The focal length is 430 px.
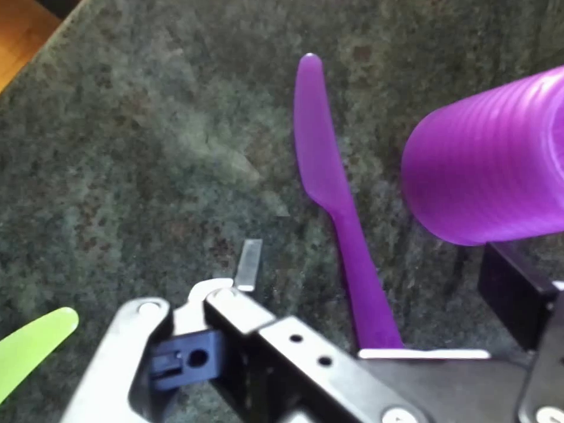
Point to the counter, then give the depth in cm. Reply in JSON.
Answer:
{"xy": [158, 147], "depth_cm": 20.8}

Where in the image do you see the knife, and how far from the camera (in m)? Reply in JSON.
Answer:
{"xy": [336, 202], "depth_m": 0.216}

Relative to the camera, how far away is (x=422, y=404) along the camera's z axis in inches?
3.17

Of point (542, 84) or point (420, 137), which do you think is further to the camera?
point (420, 137)

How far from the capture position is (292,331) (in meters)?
0.094

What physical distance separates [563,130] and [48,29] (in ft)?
4.125

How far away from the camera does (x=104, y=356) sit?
0.093m

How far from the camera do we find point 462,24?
0.761 feet

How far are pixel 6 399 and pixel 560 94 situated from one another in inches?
9.98

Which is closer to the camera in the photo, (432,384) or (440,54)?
(432,384)

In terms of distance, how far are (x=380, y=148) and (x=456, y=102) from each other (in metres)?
0.042

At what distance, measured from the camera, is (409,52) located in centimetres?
22.7

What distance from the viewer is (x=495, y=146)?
0.517 feet

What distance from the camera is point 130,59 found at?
209mm

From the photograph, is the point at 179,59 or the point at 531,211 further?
the point at 179,59

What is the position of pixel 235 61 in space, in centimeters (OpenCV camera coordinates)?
(-2.3, -7.5, 21.5)

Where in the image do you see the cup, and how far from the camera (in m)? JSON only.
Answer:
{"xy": [522, 155], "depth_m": 0.147}

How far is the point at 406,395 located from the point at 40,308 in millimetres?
177

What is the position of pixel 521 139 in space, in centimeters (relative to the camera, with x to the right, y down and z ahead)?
(8.2, -2.5, 14.7)

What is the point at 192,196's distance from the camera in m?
0.209
